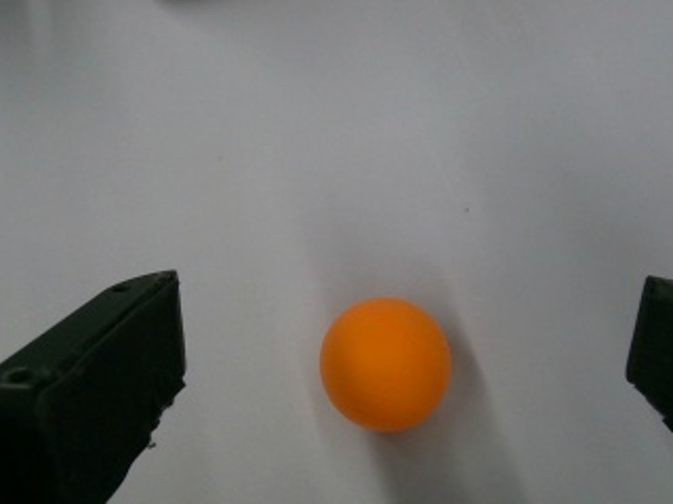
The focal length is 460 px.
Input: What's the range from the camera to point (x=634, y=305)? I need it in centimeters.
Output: About 15.0 cm.
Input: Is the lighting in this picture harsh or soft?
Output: Fairly soft and dim
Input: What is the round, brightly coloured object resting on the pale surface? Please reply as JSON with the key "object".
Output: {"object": "ball"}
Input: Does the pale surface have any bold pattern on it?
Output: No, it looks mostly plain, with just a tiny dark speck or so.
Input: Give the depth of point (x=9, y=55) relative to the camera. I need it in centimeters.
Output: Around 22.8 cm.
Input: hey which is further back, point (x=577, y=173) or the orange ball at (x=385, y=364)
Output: It would be point (x=577, y=173).
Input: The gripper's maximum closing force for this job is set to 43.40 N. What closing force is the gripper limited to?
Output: 43.40 N
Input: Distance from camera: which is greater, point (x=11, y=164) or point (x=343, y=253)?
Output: Probably point (x=11, y=164).
